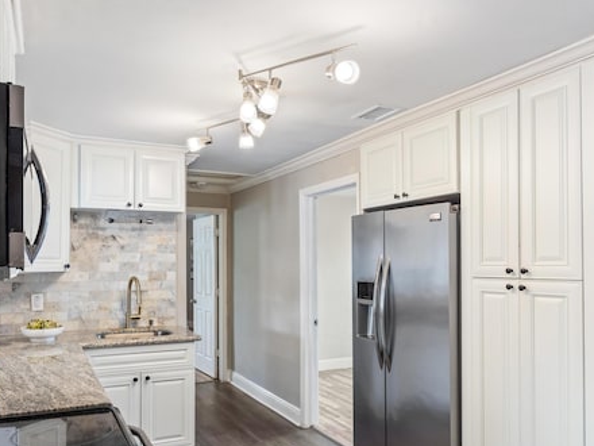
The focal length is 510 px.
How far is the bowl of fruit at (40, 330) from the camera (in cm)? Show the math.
Endpoints: (21, 330), (63, 330)
Actual size: about 28.4 cm
Size in pixels = 63 - 21 = 42 px
Depth = focal length * actual size / size in pixels = 510 * 28.4 / 42 = 344.9 cm
